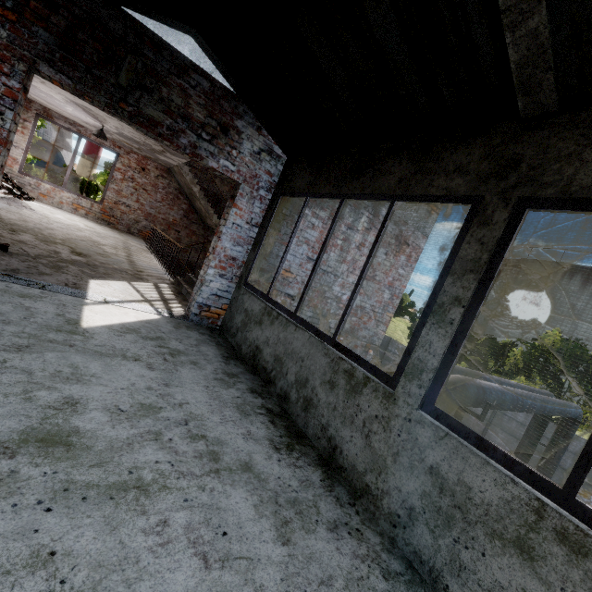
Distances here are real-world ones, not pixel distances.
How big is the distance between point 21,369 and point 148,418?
933 millimetres

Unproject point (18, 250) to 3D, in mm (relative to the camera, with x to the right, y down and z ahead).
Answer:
(-4230, -699, 4520)

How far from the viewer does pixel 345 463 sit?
234cm

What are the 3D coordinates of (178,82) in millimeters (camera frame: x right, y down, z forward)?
(-1419, -2586, 3590)

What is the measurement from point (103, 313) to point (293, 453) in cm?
278

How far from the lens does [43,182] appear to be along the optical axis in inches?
429

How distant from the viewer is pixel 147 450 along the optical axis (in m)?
1.82

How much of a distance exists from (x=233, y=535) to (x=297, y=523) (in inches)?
16.4

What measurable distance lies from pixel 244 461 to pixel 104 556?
3.17 ft

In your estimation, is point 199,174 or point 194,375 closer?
point 194,375

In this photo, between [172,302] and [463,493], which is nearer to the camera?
[463,493]

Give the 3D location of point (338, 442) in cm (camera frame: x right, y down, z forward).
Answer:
(35, 121, 244)

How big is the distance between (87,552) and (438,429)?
1.89m

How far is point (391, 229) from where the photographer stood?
6238 millimetres

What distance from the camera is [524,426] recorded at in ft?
55.8

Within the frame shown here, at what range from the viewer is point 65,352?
2453mm

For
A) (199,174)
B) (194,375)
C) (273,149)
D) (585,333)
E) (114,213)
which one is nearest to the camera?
(194,375)

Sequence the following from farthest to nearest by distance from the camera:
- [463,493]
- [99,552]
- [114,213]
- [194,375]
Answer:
1. [114,213]
2. [194,375]
3. [463,493]
4. [99,552]

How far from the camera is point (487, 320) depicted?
7962 cm

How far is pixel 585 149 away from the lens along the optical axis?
5.51 ft

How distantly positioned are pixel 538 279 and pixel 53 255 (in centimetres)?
9061

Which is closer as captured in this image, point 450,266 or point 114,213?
point 450,266

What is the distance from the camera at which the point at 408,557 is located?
5.98ft
